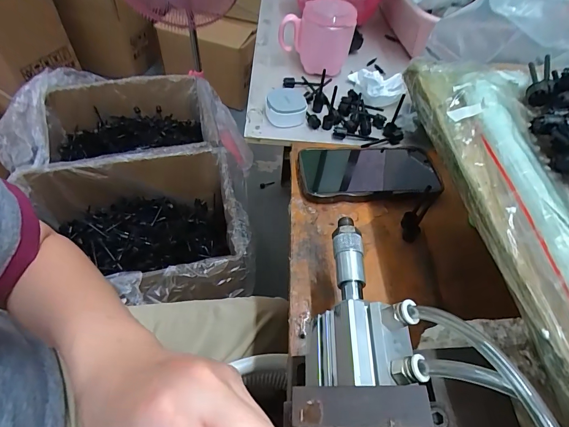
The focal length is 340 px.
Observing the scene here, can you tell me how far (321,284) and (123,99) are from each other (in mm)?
908

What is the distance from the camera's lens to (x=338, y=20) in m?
0.478

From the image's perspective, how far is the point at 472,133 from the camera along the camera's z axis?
0.259m

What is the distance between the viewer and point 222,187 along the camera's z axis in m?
0.741

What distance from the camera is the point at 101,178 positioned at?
2.512 ft

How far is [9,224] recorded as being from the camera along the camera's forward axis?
10.02 inches

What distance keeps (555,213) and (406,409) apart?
13.9 centimetres

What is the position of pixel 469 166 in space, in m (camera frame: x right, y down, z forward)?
(0.132, -0.034, 0.243)

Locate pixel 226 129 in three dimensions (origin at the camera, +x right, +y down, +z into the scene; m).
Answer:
(-0.179, -0.257, 1.035)

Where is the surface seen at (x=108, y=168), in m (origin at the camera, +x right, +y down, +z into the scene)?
(-0.393, -0.099, 0.757)

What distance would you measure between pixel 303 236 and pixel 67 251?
221mm

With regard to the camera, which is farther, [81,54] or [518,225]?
[81,54]

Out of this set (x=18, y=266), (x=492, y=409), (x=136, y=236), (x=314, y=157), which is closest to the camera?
(x=492, y=409)

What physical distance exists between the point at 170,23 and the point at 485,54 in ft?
2.840

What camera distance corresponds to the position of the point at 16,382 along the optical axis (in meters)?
0.304

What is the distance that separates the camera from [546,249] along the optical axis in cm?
18.8

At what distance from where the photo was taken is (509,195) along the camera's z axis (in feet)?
0.705

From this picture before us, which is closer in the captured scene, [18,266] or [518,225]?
[518,225]

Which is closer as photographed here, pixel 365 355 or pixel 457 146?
pixel 365 355

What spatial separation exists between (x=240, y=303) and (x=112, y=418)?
366mm

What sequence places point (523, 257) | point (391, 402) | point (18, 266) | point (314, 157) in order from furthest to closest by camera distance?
point (314, 157)
point (18, 266)
point (523, 257)
point (391, 402)

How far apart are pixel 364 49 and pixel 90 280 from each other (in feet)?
1.755

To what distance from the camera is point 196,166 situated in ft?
2.644
